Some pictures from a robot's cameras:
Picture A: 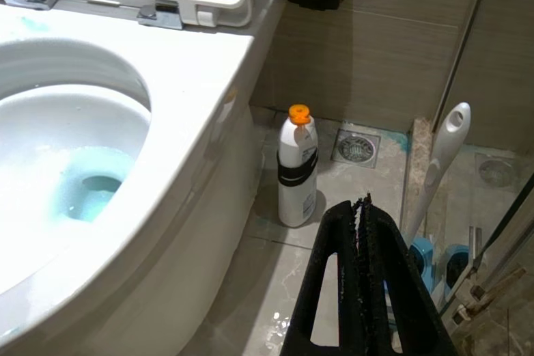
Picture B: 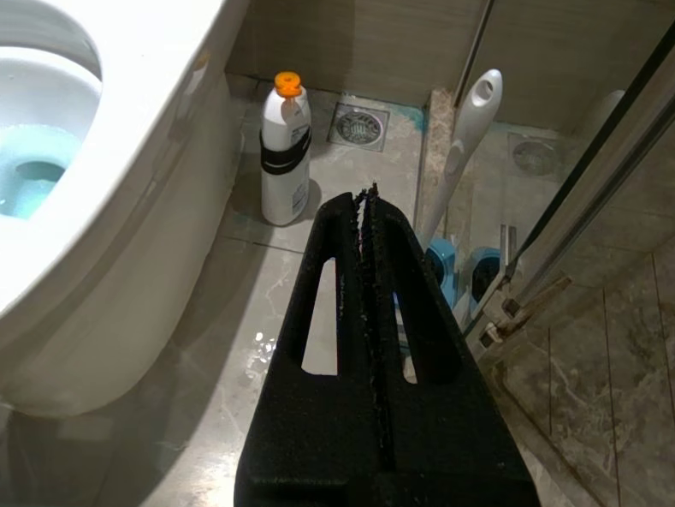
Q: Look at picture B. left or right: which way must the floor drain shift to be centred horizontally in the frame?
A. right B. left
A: B
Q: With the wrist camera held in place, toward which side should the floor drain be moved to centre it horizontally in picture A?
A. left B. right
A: A
